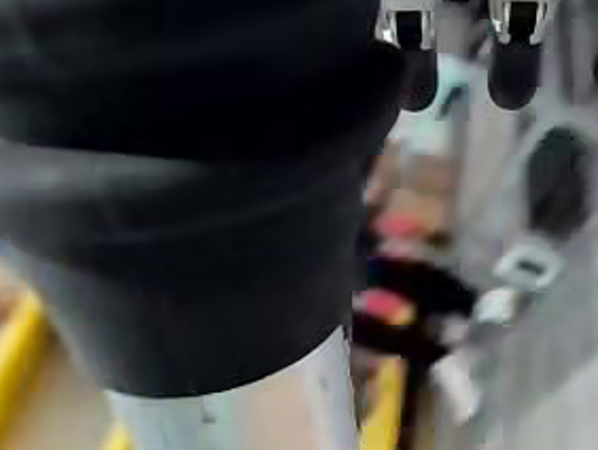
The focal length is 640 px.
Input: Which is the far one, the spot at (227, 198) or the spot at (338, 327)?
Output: The spot at (338, 327)
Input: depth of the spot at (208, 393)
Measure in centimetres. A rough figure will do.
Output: 8 cm
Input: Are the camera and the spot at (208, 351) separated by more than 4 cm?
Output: Yep
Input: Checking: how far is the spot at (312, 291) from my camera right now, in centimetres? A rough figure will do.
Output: 7 cm
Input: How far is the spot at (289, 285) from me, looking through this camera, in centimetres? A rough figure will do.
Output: 7 cm
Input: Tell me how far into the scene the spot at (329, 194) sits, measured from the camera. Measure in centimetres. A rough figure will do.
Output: 7 cm
